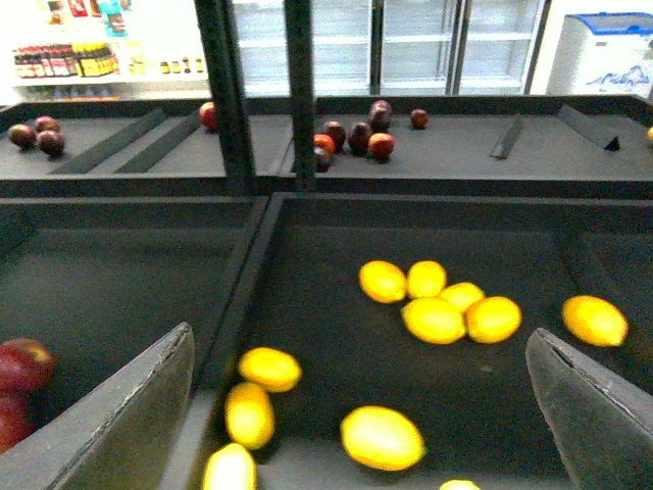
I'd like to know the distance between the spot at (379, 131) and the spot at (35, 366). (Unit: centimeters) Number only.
118.8
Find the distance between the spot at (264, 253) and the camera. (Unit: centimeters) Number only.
73.7
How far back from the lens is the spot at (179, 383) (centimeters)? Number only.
9.1
